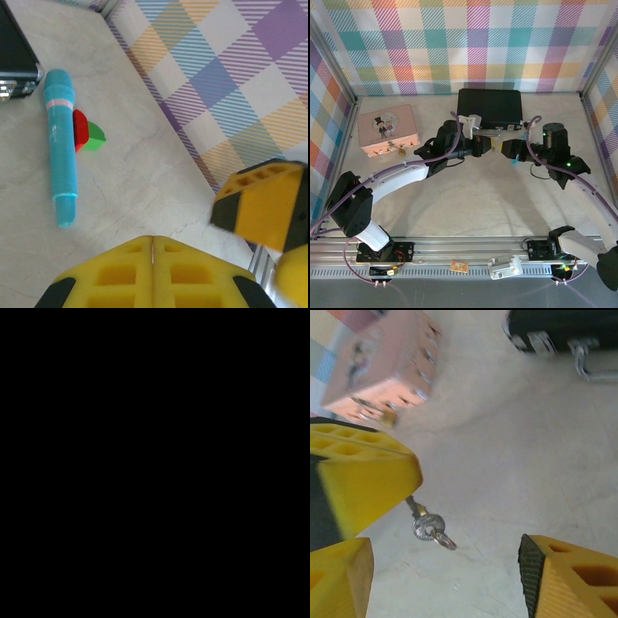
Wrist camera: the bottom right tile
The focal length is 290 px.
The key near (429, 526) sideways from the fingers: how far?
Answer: 0.8 centimetres left
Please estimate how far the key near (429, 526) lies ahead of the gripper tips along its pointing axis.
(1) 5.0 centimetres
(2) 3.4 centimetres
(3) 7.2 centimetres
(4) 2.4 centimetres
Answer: 2
